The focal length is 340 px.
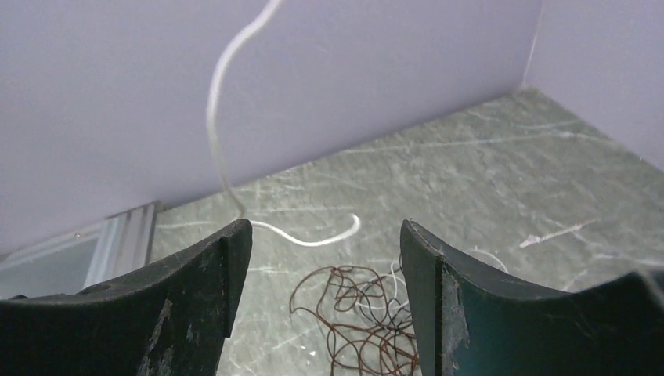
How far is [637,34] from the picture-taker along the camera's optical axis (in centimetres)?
42.4

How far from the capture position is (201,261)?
96 millimetres

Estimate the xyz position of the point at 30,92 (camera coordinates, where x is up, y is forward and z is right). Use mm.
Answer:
(120, 429, -393)

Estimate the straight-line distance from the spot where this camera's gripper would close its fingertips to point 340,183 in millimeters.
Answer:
391

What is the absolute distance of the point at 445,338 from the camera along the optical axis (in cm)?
8.7

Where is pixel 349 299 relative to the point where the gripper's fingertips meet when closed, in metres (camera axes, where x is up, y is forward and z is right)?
(-0.115, 0.252, 0.019)

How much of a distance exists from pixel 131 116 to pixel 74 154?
10.8 cm

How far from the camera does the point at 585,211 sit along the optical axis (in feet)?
1.375

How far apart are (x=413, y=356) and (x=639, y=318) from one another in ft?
1.137

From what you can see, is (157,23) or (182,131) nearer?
(157,23)

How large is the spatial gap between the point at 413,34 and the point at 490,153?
218 millimetres

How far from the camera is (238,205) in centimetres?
54.6

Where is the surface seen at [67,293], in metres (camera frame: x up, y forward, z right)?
(-0.156, 0.490, -0.395)

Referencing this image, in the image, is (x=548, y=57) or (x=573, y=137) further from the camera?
(x=548, y=57)

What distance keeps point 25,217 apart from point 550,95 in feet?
2.954

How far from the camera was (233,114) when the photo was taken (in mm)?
525

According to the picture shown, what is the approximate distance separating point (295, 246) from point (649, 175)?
47.5 cm

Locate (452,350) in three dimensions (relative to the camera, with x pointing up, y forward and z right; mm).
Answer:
(-40, 82, 28)

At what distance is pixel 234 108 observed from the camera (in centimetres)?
51.7

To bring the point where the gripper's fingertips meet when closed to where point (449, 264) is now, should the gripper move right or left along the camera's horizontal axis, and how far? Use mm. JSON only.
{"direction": "right", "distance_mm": 35}

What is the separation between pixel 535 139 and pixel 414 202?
0.731 feet

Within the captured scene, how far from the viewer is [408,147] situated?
565 mm

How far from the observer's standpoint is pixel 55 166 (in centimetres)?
50.2

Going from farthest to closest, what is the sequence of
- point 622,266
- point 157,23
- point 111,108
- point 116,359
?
point 111,108
point 157,23
point 622,266
point 116,359

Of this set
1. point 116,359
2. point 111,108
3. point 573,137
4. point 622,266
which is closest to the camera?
point 116,359

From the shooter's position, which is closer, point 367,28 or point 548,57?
point 367,28

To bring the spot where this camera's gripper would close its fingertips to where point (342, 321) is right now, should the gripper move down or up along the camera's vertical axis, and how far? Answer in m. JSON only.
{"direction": "down", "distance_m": 0.134}
